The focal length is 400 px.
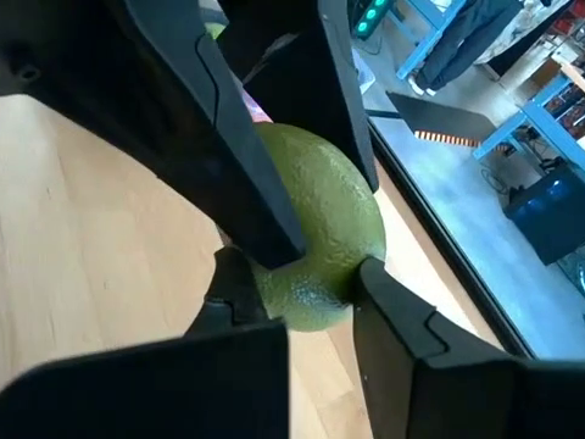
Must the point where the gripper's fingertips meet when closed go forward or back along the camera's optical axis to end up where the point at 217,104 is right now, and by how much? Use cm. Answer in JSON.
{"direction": "back", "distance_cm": 2.9}

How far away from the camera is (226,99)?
0.082 meters

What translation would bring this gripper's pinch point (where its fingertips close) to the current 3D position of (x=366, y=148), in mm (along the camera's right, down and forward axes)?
(13, -40, 14)

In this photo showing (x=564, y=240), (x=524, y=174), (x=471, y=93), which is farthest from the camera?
(x=471, y=93)

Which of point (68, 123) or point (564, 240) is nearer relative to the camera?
point (68, 123)

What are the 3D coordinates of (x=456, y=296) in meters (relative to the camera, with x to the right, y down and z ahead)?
(0.213, 0.100, 0.514)

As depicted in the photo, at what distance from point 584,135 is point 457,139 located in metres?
0.873

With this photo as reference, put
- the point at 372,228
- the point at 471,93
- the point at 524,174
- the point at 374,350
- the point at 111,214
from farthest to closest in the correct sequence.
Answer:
the point at 471,93 → the point at 524,174 → the point at 111,214 → the point at 372,228 → the point at 374,350

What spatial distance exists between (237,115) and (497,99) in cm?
530.8

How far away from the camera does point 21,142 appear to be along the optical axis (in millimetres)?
344

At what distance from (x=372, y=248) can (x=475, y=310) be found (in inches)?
18.86

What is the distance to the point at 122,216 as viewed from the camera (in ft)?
1.142

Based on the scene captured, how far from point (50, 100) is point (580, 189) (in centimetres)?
323.3

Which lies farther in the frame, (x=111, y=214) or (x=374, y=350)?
(x=111, y=214)

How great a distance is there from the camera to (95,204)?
34.3cm

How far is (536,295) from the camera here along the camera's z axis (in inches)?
98.48

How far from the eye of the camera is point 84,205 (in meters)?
0.337

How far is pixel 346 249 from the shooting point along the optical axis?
101 millimetres

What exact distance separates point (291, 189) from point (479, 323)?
0.489m

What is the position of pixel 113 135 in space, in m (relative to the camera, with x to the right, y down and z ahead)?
(-0.042, -0.020, 0.092)

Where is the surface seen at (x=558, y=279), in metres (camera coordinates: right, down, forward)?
(1.889, 0.427, 2.797)

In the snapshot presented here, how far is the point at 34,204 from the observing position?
316mm

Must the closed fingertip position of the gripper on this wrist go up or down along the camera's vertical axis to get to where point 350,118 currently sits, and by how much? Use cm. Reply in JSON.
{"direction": "up", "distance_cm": 4.8}

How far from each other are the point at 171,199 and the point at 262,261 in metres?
0.311

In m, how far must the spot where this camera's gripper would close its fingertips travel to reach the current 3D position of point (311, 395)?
0.258

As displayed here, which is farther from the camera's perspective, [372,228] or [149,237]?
[149,237]

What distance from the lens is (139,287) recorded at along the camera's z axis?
317mm
